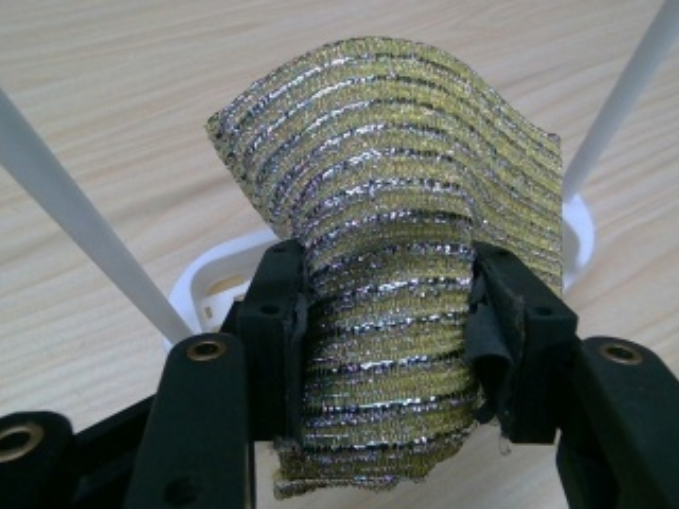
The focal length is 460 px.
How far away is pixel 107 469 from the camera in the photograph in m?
0.065

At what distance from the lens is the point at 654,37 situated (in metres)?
0.122

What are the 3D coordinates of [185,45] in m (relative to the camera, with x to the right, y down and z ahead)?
(-0.092, -0.126, 0.278)

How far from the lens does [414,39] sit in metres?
0.276

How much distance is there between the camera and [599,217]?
0.687ft

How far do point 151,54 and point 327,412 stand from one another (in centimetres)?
26.6

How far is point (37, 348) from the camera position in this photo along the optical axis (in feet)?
0.607

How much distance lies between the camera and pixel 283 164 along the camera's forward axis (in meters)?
0.102

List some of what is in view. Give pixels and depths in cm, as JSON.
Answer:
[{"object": "glittery yellow-and-silver scouring cloth", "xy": [397, 202], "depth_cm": 8.9}]

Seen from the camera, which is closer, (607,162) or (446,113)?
(446,113)

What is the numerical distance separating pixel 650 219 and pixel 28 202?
29.2 cm

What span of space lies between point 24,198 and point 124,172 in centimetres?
4.7

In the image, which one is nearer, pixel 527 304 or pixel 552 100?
pixel 527 304

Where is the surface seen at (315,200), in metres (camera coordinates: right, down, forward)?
(-0.005, -0.011, 0.095)

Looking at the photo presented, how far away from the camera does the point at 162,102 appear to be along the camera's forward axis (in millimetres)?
254

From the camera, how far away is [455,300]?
86 mm
